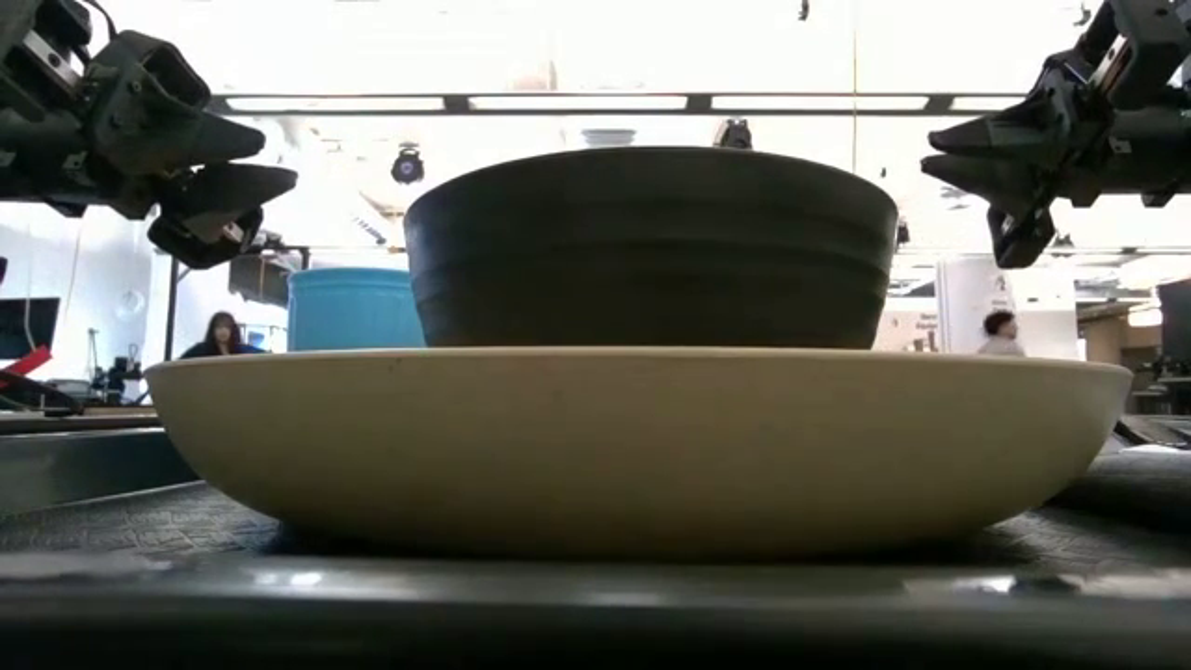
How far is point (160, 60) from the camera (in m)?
0.38
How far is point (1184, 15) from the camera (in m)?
0.40
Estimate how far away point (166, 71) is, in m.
0.38
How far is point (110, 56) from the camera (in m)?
0.37
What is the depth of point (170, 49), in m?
0.38
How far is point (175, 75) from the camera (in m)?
0.39
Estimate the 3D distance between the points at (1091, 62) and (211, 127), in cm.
54.7
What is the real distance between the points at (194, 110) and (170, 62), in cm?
3.3
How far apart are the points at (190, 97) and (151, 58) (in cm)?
3.3
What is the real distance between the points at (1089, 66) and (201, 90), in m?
0.59
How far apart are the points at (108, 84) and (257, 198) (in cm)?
8.6
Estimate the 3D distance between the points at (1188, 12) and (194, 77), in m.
0.65
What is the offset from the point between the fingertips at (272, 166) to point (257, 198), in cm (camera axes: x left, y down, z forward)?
1.6, 1.5, 1.3
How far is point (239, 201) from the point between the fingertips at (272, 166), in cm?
3.4
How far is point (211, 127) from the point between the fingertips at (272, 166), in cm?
3.5
